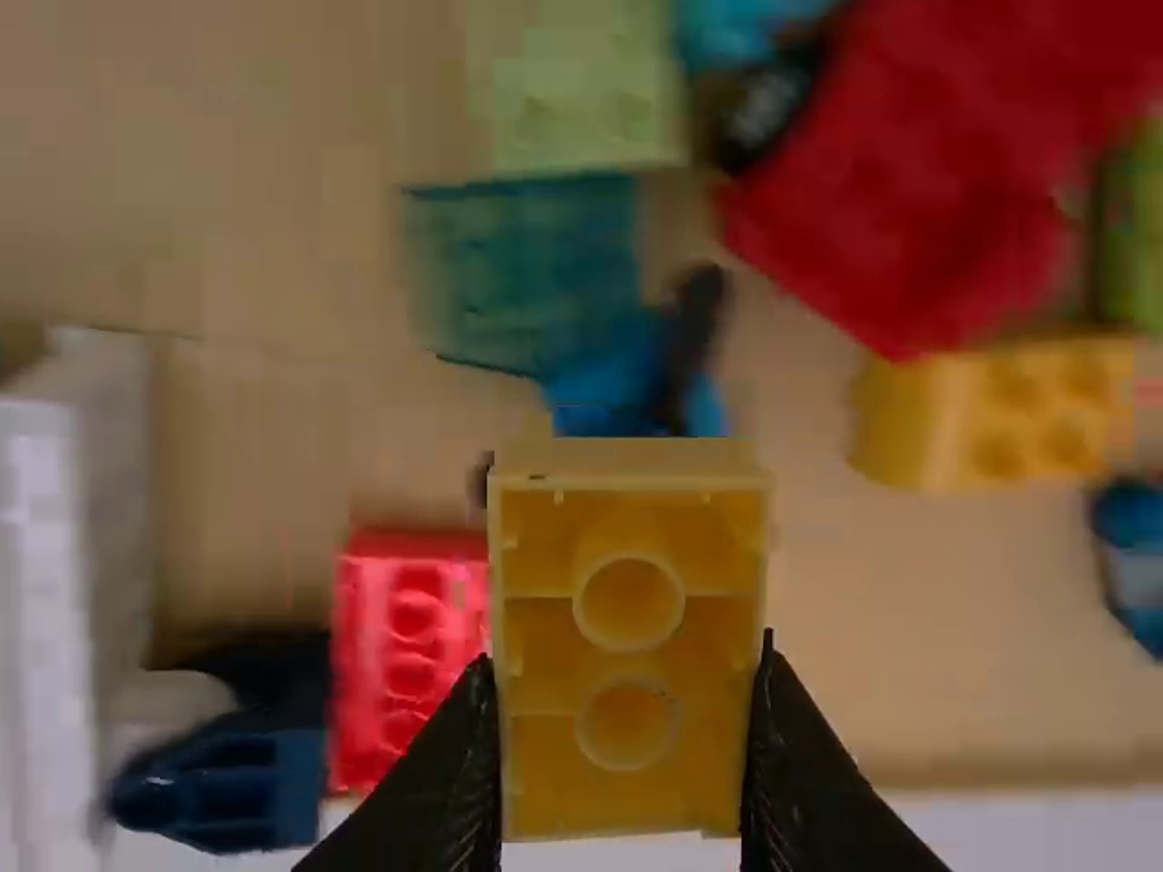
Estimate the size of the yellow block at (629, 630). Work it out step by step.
Real size ≈ 4.8 cm
Endpoints: (629, 440), (629, 832)
Size in the image = 832 − 440 = 392 px
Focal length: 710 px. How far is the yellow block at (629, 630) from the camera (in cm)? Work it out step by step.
Distance = focal length × real size / size in the image = 710 × 4.8 / 392 = 8.7 cm
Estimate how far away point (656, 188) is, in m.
0.14
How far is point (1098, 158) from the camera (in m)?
0.15
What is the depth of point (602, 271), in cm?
13.0
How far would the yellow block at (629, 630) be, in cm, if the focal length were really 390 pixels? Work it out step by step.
Distance = focal length × real size / size in the image = 390 × 4.8 / 392 = 4.8 cm
